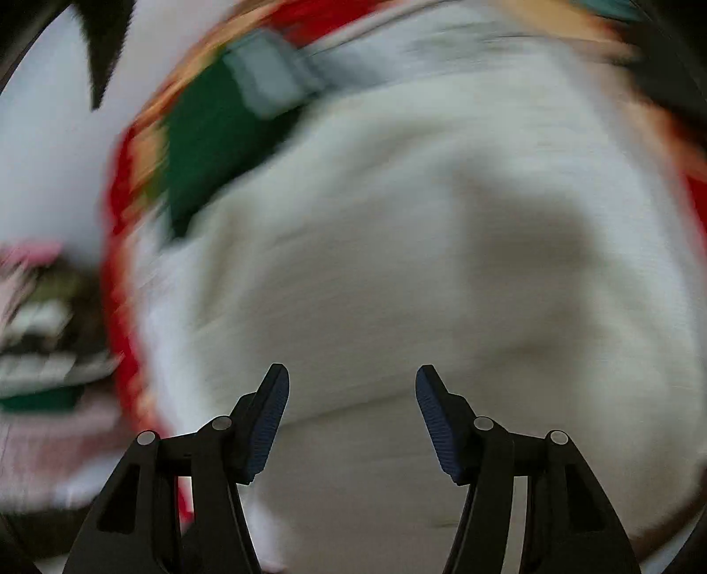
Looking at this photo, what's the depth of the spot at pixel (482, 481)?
Depth: 49 mm.
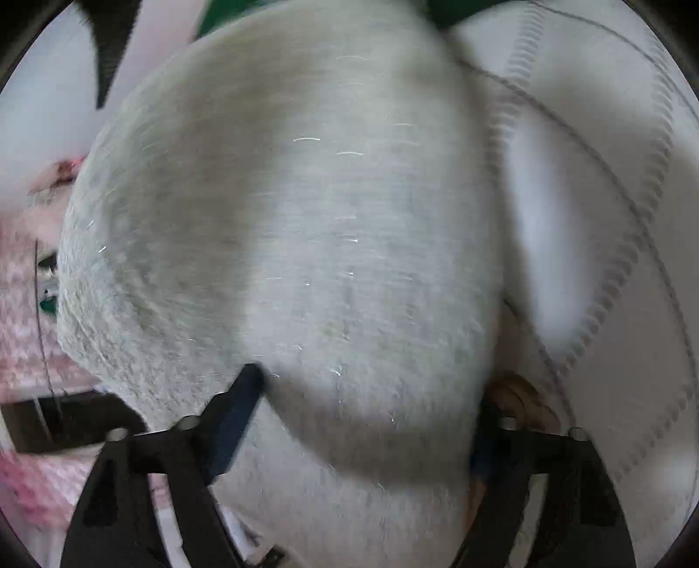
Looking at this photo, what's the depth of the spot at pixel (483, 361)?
Depth: 75 mm.
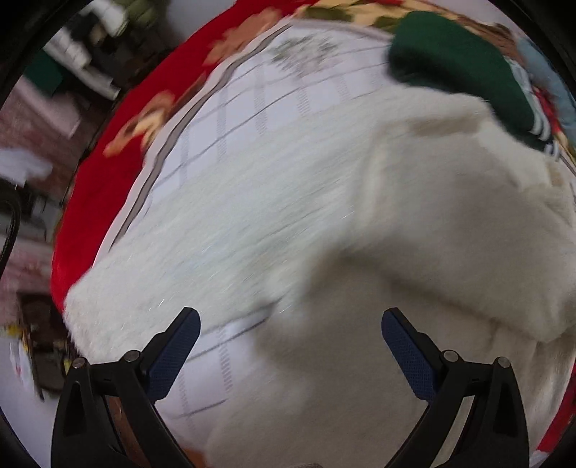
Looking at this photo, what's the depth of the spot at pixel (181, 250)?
Depth: 203 mm.
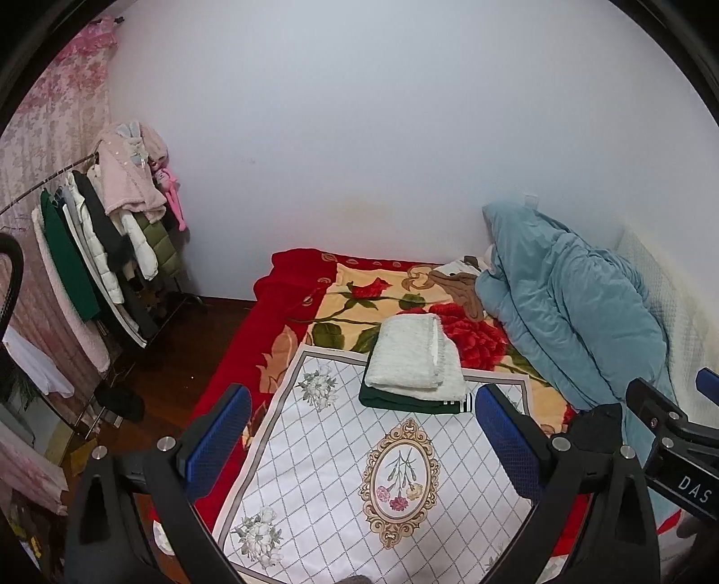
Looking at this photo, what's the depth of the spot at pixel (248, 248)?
Depth: 1532 mm.
